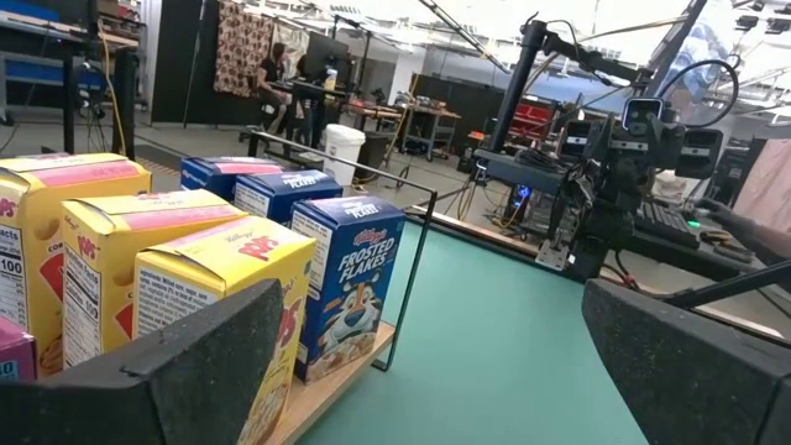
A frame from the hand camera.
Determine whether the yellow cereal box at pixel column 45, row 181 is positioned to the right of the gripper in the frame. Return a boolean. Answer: false
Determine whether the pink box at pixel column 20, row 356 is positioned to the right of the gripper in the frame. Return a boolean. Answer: false
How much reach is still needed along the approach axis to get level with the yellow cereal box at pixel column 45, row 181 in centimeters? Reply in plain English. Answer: 9.0 centimeters from the fingertips.
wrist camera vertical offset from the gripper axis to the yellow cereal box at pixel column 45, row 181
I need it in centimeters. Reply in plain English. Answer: Estimate: 1.1 centimeters up.
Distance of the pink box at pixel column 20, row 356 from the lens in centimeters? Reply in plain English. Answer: 10.1 centimeters from the camera.
